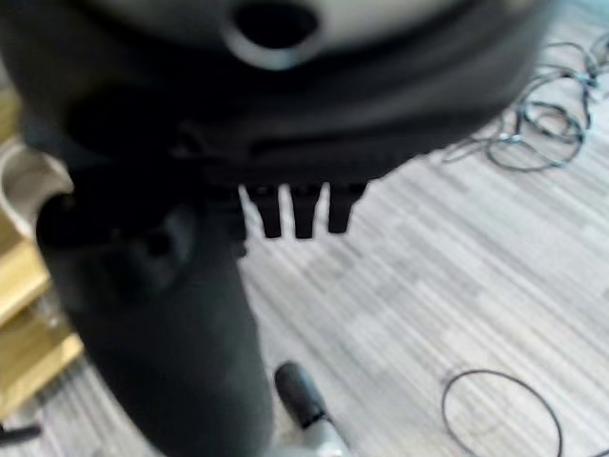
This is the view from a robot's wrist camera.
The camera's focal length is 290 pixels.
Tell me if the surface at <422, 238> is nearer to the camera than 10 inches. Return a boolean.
False

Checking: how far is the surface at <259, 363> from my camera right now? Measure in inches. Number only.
4.0

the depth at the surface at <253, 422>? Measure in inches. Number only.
3.9

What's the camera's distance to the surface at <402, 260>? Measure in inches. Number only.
25.5

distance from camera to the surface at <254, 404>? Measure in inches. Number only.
3.9

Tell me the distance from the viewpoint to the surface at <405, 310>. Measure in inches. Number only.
23.8

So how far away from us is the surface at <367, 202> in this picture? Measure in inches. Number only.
27.9

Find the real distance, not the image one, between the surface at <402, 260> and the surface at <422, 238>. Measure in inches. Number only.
3.0

